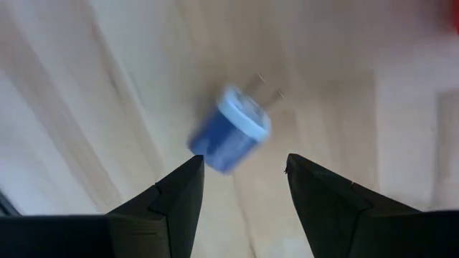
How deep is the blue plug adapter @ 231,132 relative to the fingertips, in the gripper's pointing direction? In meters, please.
0.006 m
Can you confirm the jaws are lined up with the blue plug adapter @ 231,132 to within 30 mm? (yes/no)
yes
